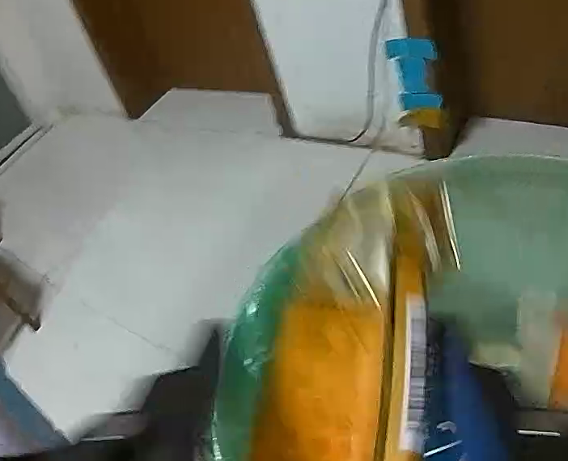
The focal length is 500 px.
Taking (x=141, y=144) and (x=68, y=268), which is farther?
(x=141, y=144)

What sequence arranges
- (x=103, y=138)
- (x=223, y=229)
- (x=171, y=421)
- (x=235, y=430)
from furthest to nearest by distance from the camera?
(x=103, y=138), (x=223, y=229), (x=235, y=430), (x=171, y=421)

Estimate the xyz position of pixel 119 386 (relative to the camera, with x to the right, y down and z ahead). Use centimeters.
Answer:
(-40.6, 37.9, 112.8)

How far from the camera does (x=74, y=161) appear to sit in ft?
6.496

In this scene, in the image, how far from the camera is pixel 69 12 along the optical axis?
5.765 ft

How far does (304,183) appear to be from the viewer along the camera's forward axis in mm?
1436

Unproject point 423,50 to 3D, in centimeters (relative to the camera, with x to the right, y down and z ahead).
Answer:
(33.1, -43.3, 110.7)

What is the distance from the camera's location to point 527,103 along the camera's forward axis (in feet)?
4.226

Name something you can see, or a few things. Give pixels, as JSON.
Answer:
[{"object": "golden wrapper", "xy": [328, 405]}]

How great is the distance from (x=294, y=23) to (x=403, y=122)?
403 mm

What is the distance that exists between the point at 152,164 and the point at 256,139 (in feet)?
1.309

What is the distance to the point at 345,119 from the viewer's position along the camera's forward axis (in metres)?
1.429

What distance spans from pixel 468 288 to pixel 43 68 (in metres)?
2.479

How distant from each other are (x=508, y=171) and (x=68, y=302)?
4.570 ft

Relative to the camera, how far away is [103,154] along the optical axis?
1.946 m

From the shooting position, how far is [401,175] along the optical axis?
10.21 inches

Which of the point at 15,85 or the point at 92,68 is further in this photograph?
the point at 15,85

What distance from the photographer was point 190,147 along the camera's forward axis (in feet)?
5.766
